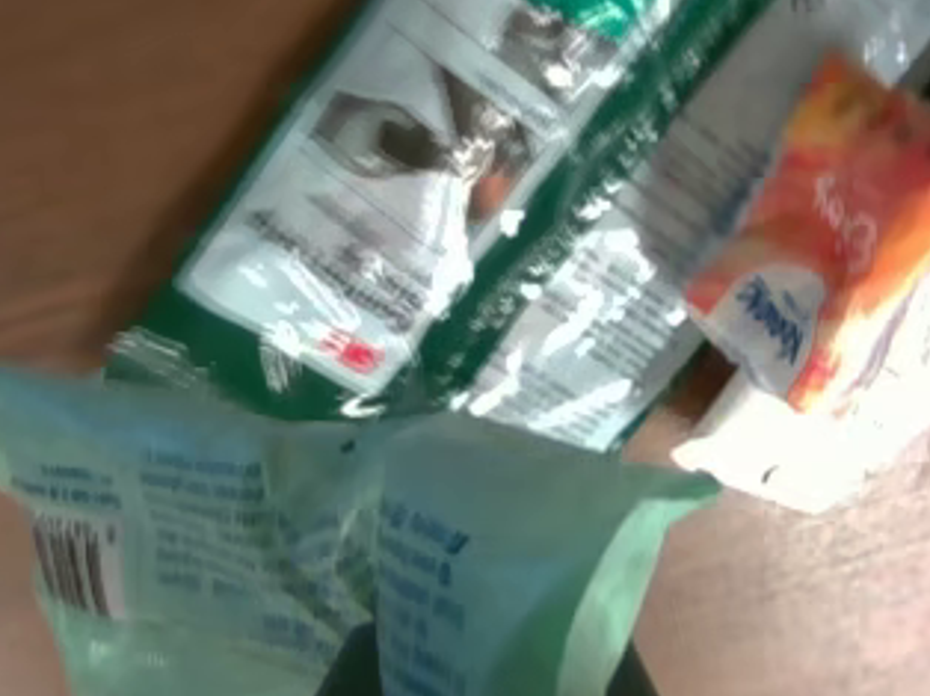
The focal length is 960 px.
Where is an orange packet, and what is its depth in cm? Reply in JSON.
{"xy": [884, 179], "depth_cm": 21.5}
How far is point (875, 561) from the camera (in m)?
0.324
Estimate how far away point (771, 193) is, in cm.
23.7
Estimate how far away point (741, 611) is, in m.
0.326
